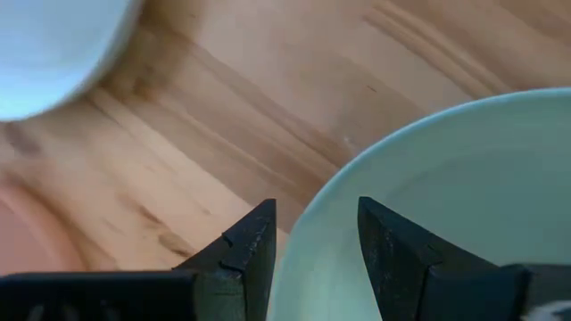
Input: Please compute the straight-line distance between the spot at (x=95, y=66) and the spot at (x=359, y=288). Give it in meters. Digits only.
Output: 0.166
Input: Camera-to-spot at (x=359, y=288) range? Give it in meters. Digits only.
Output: 0.140
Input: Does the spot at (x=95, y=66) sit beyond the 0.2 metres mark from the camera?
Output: no
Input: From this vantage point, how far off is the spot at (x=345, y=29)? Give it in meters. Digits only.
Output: 0.132
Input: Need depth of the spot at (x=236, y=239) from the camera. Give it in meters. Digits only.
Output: 0.071
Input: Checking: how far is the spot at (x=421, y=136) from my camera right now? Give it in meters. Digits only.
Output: 0.114
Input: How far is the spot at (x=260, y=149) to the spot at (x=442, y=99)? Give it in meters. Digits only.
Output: 0.089
